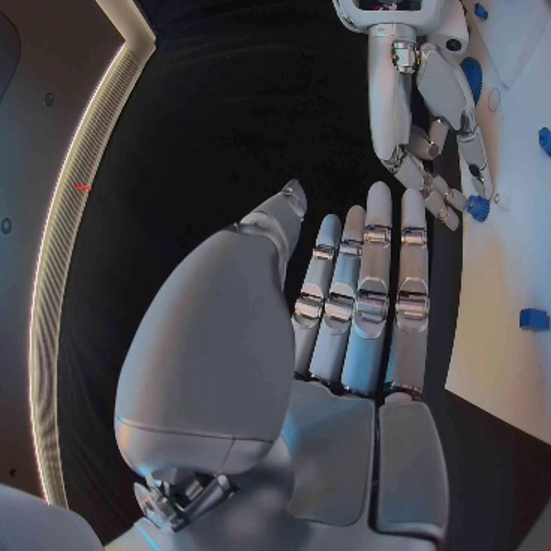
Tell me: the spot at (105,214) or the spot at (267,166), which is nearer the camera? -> spot at (267,166)
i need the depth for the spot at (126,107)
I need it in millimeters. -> 900
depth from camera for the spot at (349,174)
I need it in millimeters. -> 623
